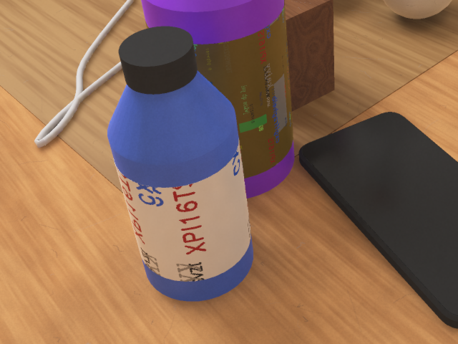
How far is the bottle at column 180, row 168 from me, looking through this camera? [centimeters] No need to be exact.
Its depth is about 29 cm.

How far is point column 243, row 113 from me, looking through this camera? [centimeters] No need to be exact.
Its depth is about 36 cm.

How far is point column 432, row 147 from me, looking through this camera? [centimeters] No need to be exact.
Its depth is about 40 cm.

How far is point column 279, row 124 from me, looking through this camera? [centimeters] No need to be exact.
Its depth is about 38 cm.

How far is point column 393, row 121 from me, looking through this camera? [centimeters] No need to be exact.
Its depth is about 42 cm.

How far is point column 227, row 59 from me, looking through this camera? [centimeters] No need to be exact.
Its depth is about 34 cm.

Which of point column 134, row 79 or point column 255, row 77 is the shorter distance from the camera?
That would be point column 134, row 79.

